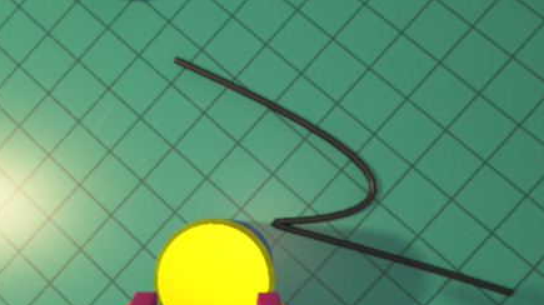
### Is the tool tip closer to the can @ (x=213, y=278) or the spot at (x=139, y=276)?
the can @ (x=213, y=278)

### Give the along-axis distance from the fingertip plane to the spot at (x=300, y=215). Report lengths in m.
0.161 m

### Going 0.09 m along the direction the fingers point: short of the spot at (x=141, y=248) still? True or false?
true

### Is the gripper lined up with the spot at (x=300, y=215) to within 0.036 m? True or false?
false

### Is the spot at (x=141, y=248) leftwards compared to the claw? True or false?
true

